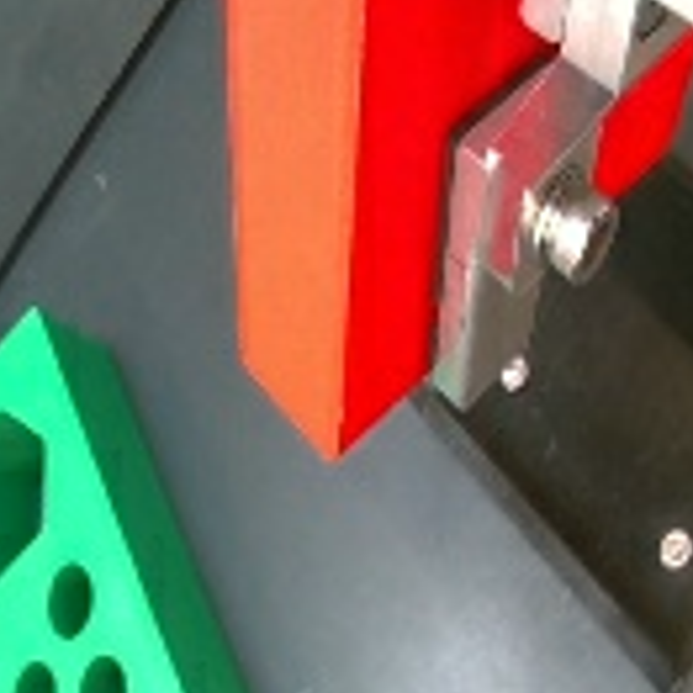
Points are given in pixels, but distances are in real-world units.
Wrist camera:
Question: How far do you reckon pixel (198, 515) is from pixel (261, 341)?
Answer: Roughly 23.4 cm.

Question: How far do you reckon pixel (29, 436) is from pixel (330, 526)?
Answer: Roughly 14.0 cm.

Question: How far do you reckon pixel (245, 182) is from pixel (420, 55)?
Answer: Roughly 3.2 cm.

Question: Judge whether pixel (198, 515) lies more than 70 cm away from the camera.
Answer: No.

